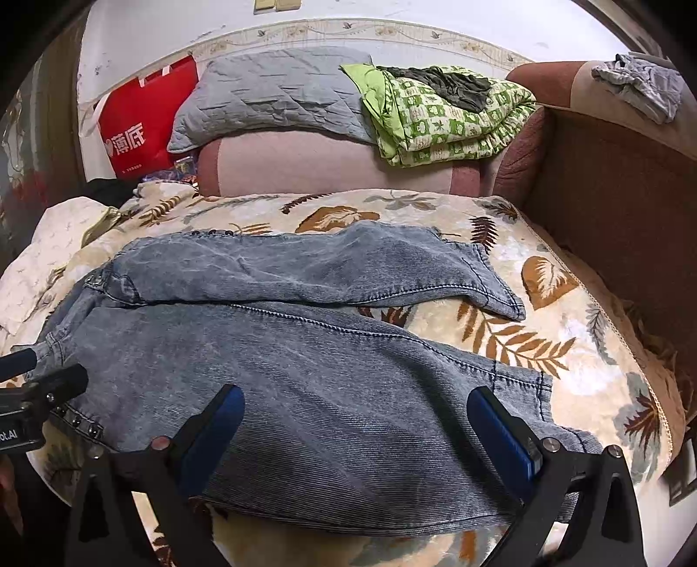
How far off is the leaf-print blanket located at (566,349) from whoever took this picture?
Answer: 23.4 cm or so.
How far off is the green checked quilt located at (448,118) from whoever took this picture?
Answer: 46.7 cm or so.
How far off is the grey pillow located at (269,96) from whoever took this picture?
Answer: 49.1 cm or so.
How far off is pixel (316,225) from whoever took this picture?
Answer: 43.7 cm or so.
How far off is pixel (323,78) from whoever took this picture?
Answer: 49.5 cm or so.
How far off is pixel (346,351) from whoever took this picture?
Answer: 23.1 cm or so.
